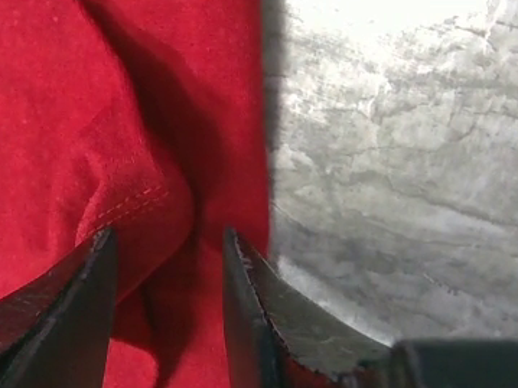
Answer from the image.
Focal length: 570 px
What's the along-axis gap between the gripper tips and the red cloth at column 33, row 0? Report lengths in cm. 7.2 cm
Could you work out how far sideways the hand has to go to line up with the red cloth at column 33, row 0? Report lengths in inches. left by 1.7 in
